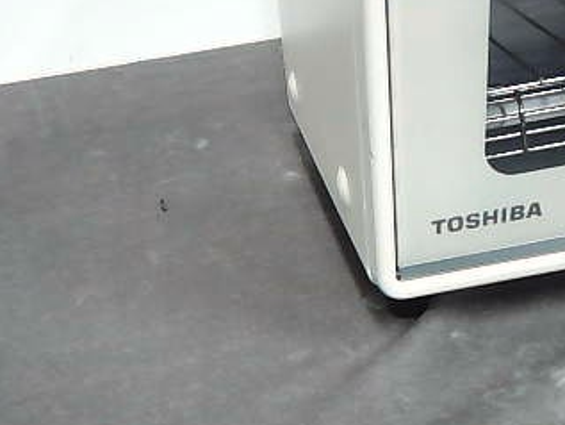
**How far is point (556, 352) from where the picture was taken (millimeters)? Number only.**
315

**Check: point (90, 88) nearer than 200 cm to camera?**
Yes

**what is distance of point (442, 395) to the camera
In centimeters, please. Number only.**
30.1

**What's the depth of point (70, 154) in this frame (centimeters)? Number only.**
54.3

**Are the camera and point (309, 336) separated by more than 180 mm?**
Yes

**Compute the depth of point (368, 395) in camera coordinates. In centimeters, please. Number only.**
30.6

